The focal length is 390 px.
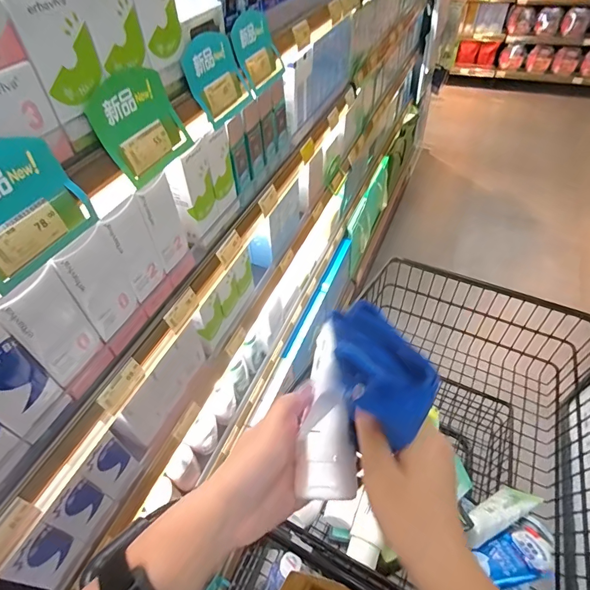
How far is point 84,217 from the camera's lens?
36.4 centimetres

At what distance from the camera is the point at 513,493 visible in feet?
2.08

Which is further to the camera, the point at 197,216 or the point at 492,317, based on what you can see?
the point at 492,317

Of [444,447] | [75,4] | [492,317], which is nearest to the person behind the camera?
[444,447]

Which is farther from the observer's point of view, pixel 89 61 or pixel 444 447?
pixel 89 61

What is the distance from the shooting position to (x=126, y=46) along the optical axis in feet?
1.26

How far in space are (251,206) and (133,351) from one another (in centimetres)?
33.5

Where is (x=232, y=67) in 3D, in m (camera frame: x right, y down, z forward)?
(-0.085, -0.310, 0.529)

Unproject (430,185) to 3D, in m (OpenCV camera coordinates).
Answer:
(0.866, -0.697, 2.481)

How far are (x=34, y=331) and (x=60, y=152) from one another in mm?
168

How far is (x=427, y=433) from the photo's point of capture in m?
0.25

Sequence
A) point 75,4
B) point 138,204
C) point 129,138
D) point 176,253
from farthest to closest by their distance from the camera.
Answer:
point 176,253
point 138,204
point 129,138
point 75,4

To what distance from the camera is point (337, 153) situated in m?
1.13

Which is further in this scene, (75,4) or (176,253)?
(176,253)

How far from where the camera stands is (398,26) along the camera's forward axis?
54.00 inches

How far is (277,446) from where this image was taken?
10.71 inches

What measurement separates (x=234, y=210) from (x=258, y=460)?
0.47 meters

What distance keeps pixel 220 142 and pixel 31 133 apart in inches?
11.44

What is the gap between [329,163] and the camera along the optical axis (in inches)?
42.77

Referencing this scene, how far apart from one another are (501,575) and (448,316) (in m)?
0.43

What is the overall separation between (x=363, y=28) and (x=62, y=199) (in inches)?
39.79

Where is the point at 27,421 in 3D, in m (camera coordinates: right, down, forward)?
(-0.265, 0.125, 0.385)

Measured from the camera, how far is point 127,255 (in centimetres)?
45.6
